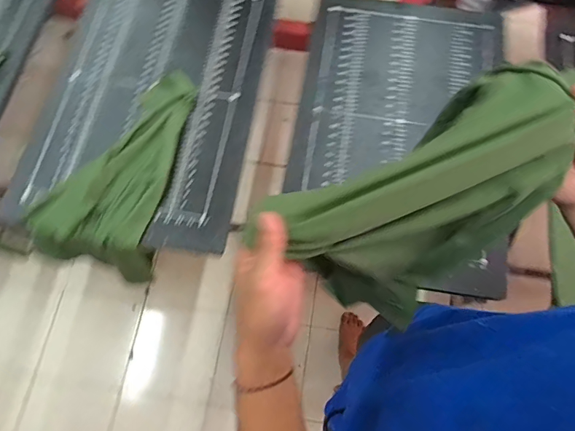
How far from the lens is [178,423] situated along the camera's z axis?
1.51 metres

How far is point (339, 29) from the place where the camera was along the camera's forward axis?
86.4 cm

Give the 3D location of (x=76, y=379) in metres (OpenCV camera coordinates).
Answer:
(-0.770, 0.603, 1.540)

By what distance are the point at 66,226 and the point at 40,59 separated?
4.508ft

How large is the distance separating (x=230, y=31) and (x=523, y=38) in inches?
24.44

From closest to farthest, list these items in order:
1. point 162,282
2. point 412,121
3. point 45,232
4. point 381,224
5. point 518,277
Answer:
point 381,224 < point 45,232 < point 412,121 < point 518,277 < point 162,282

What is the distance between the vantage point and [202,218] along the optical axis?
2.370 feet

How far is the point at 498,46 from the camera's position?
833mm

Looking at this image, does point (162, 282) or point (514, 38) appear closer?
point (514, 38)

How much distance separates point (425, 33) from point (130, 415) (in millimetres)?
1568

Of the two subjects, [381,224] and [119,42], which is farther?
[119,42]

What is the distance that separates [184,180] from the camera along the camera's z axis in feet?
2.47

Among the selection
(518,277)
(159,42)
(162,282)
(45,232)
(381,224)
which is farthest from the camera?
(162,282)

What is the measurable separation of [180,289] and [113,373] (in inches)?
15.27

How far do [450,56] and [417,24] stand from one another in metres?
0.10

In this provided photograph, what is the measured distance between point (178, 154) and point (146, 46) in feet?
0.86

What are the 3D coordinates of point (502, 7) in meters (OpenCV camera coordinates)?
(0.506, -0.490, 0.938)

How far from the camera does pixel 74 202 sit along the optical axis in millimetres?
684

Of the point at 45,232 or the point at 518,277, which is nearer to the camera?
the point at 45,232

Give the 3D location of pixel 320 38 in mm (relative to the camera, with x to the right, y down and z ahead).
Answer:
(70, -375, 864)

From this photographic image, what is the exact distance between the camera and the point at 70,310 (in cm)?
157.7

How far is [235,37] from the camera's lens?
873 millimetres

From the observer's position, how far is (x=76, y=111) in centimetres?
81.0
